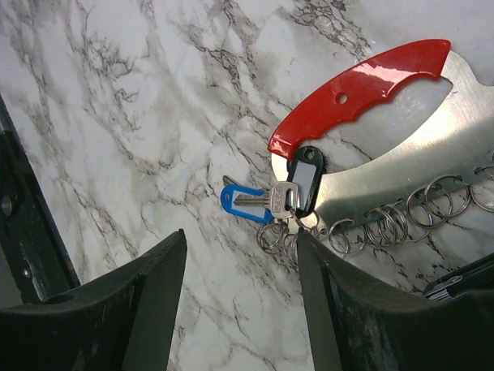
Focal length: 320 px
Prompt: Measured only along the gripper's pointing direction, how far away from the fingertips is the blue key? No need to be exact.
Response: roughly 2 in

